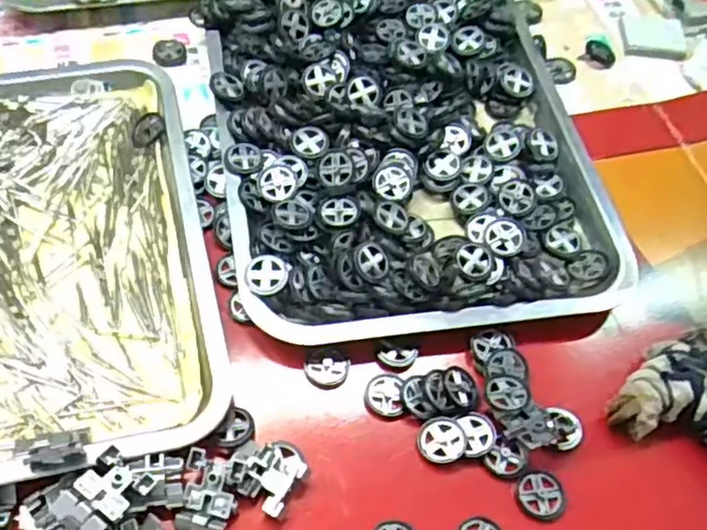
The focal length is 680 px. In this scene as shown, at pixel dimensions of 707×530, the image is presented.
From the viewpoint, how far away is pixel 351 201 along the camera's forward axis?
45.9cm

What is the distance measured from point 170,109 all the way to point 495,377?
296 mm

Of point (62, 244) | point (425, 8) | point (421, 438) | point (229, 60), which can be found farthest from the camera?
point (425, 8)

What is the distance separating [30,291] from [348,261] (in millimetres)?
203

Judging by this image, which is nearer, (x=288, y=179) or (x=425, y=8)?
(x=288, y=179)

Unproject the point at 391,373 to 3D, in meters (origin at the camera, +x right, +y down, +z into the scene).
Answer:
(0.023, 0.067, 0.416)

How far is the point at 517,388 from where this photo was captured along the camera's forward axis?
0.409 metres

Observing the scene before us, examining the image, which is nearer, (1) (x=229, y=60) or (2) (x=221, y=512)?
(2) (x=221, y=512)

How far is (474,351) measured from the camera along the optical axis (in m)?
0.429

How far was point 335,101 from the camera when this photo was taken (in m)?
0.513

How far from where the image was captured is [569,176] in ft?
1.669

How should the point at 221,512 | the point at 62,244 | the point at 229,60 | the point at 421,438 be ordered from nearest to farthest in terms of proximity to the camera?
the point at 221,512 → the point at 421,438 → the point at 62,244 → the point at 229,60

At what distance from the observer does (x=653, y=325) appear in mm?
451

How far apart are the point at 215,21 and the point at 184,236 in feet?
0.669

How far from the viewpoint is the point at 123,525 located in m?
0.326

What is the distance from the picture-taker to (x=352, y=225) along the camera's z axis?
0.452 m

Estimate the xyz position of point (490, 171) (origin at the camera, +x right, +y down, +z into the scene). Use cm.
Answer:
(9.8, -6.7, 50.6)

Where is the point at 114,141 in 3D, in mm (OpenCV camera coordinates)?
(-174, -90, 492)

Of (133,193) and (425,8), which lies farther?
(425,8)

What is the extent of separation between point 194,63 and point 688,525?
1.555 ft

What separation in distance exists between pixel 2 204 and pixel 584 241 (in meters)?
0.400

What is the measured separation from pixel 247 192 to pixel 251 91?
3.56 inches

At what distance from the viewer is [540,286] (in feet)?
1.479
